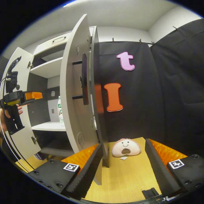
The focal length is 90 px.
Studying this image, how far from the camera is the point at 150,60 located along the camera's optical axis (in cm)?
89.8

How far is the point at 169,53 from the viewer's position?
0.671 metres

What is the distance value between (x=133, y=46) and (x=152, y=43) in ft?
1.128

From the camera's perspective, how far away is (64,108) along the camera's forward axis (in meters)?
0.185

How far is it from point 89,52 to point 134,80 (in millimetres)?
647

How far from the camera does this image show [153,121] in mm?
886

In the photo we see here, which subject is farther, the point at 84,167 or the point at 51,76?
the point at 51,76

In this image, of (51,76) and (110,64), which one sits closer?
(51,76)

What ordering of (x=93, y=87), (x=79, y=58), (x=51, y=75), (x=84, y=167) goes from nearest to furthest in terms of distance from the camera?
(x=84, y=167) → (x=79, y=58) → (x=93, y=87) → (x=51, y=75)

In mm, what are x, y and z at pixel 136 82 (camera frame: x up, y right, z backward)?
(245, 368, -915)

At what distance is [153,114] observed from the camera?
88.9 centimetres

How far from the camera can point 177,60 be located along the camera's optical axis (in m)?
0.588

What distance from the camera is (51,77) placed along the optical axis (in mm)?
783

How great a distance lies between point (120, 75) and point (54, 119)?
2.739 feet

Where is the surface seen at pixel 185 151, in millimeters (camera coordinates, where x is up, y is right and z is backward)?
(-576, 803, -475)

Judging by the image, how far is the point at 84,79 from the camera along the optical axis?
21.4cm

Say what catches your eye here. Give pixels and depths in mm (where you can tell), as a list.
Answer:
- wooden floor [123,178]
- bottle [60,110]
- pink plush toy [126,147]: 592 mm
- dark bar handle [84,79]: 210 mm

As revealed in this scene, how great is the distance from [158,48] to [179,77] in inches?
22.39
